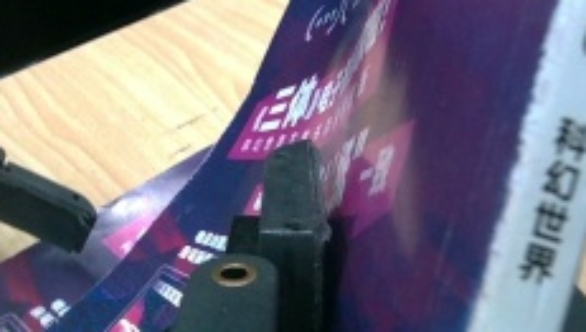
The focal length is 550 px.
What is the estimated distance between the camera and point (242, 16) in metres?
0.450

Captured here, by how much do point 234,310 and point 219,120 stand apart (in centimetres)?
28.7

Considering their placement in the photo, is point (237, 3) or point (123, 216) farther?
point (237, 3)

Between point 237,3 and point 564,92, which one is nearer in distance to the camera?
point 564,92

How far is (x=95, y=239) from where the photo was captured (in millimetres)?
240

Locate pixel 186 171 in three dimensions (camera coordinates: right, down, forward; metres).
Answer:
(-0.052, 0.002, 0.269)

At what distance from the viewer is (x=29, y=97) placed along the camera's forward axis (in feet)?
1.258

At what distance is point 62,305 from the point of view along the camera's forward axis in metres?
0.217

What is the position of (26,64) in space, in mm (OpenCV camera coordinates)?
(-665, -254, 1371)

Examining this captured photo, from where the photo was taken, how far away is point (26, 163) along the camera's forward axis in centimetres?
32.8

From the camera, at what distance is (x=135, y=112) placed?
35.9 centimetres

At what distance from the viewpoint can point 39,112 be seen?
36.8cm

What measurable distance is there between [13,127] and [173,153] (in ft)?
0.384

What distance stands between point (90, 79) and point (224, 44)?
0.101m

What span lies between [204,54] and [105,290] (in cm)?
23.1

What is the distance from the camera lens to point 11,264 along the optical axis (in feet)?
0.770
